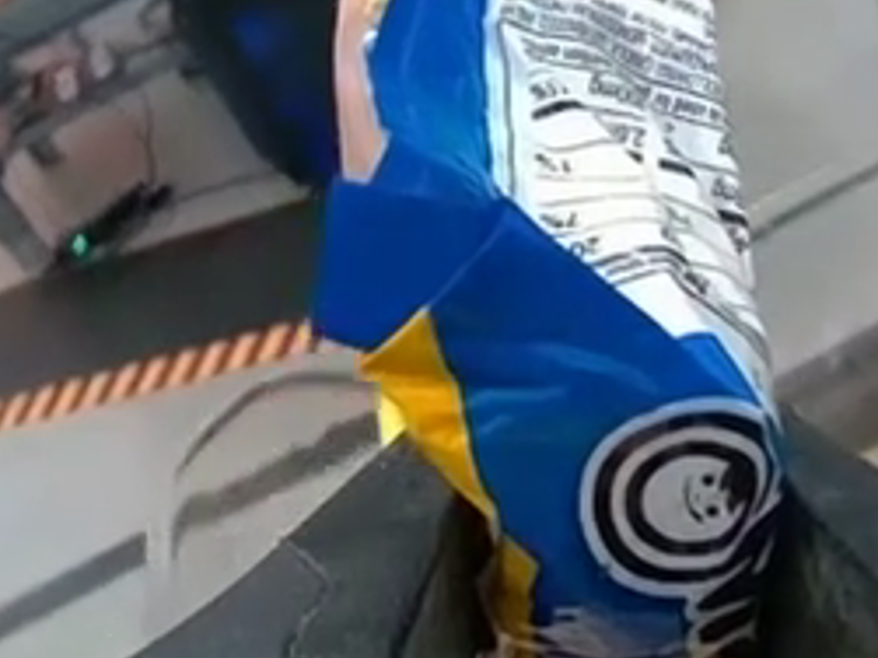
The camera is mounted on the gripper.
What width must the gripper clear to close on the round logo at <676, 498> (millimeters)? about 14mm
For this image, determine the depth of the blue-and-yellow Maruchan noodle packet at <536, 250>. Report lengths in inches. about 3.2in
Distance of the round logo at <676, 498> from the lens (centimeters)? about 8.3cm
